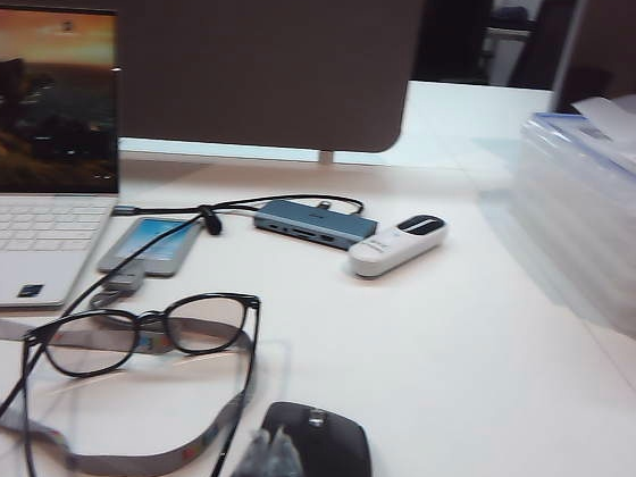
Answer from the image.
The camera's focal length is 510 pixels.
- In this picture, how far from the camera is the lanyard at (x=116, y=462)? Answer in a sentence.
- In camera coordinates, the lanyard at (x=116, y=462) has a depth of 10.3 inches.
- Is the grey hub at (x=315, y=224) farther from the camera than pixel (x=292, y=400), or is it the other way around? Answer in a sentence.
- From the camera's viewpoint, the farther of the grey hub at (x=315, y=224) and pixel (x=292, y=400) is the grey hub at (x=315, y=224).
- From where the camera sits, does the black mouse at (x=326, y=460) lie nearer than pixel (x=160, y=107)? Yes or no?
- yes
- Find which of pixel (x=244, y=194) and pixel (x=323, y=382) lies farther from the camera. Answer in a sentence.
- Looking at pixel (x=244, y=194) and pixel (x=323, y=382), the one further back is pixel (x=244, y=194).
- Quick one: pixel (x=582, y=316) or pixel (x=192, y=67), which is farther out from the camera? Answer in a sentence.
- Looking at pixel (x=192, y=67) and pixel (x=582, y=316), the one further back is pixel (x=192, y=67).
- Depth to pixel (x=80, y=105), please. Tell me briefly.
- The depth of pixel (x=80, y=105) is 21.9 inches.
